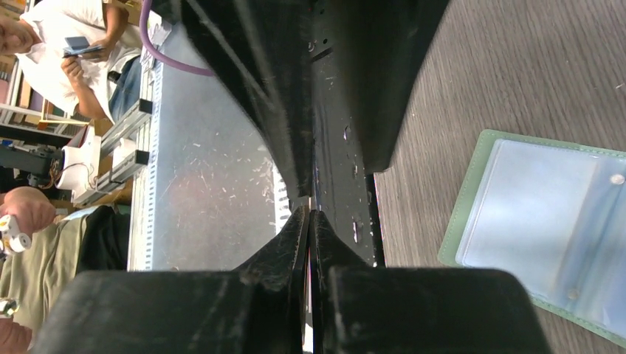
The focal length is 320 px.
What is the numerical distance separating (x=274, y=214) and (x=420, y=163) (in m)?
0.181

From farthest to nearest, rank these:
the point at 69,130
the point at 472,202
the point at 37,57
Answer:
the point at 69,130
the point at 37,57
the point at 472,202

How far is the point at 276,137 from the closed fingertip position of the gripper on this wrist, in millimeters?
51

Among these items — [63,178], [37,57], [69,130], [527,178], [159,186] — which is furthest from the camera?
[69,130]

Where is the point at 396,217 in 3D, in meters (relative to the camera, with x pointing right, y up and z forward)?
(0.070, -0.034, 0.275)

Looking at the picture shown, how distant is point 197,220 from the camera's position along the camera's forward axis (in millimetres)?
487

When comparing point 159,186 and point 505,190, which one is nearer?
point 505,190

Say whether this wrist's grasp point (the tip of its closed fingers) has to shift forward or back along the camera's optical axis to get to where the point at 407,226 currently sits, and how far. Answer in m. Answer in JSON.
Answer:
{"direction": "forward", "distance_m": 0.117}

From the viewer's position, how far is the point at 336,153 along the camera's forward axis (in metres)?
0.329

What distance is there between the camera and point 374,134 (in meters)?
0.125

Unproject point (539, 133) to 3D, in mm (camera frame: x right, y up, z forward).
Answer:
(152, 30, 213)

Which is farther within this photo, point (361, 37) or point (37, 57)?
point (37, 57)

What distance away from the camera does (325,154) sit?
1.108 feet

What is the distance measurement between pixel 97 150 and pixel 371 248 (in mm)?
832

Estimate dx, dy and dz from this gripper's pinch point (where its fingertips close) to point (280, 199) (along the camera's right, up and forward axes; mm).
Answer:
(-36, -8, 221)

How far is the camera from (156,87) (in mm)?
685

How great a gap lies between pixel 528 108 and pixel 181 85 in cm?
56.5

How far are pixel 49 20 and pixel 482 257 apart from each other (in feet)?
6.278

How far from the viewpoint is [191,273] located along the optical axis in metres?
0.034

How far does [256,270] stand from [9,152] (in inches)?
39.51

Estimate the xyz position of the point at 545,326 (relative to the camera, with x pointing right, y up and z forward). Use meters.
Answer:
(0.144, -0.092, 0.196)

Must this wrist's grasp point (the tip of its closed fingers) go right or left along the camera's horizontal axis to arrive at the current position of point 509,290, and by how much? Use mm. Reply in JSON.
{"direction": "right", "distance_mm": 23}

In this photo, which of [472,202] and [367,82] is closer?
[367,82]

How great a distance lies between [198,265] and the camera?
46.5 centimetres

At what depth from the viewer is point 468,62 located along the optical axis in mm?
252

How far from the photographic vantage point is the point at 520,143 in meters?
0.213

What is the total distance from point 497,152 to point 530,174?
0.025m
